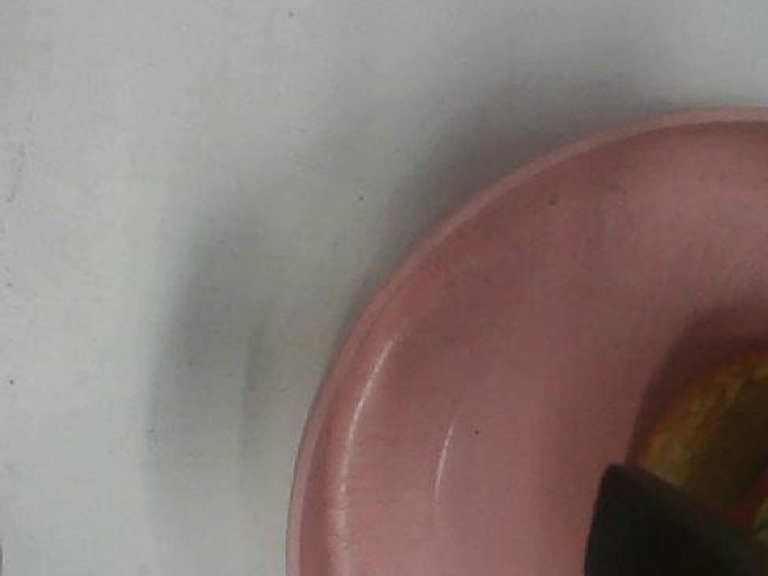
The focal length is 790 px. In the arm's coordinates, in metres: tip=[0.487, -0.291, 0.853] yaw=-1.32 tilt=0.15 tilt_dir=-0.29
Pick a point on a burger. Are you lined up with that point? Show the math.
Burger: pixel (730, 428)
Where the gripper would land: (255, 350)
Gap right in the image ≈ 0.122 m
Gap up in the image ≈ -0.015 m
Image right, in the arm's axes = (cos(yaw), sin(yaw)) = (cos(-1.32), sin(-1.32)) = (0.248, -0.969)
Image up, in the arm's axes = (-sin(yaw), cos(yaw)) = (0.969, 0.248)
Move = gap right × image right + gap up × image up = 0.122 × (0.248, -0.969) + (-0.015) × (0.969, 0.248) = (0.016, -0.122) m
Target = tip + move = (0.487, -0.291) + (0.016, -0.122) = (0.503, -0.413) m
Distance to move = √(0.016² + (-0.122)²) = 0.123 m
Lined up (within 0.02 m)? 0.123 ≥ 0.02, so no
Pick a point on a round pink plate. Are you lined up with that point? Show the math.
Round pink plate: pixel (495, 445)
Where the gripper would land: (255, 350)
Gap right in the image ≈ 0.068 m
Gap up in the image ≈ -0.027 m
Image right, in the arm's axes = (cos(yaw), sin(yaw)) = (cos(-1.32), sin(-1.32)) = (0.248, -0.969)
Image up, in the arm's axes = (-sin(yaw), cos(yaw)) = (0.969, 0.248)
Move = gap right × image right + gap up × image up = 0.068 × (0.248, -0.969) + (-0.027) × (0.969, 0.248) = (-0.009, -0.073) m
Target = tip + move = (0.487, -0.291) + (-0.009, -0.073) = (0.478, -0.364) m
Distance to move = √((-0.009)² + (-0.073)²) = 0.074 m
Lined up (within 0.02 m)? 0.074 ≥ 0.02, so no
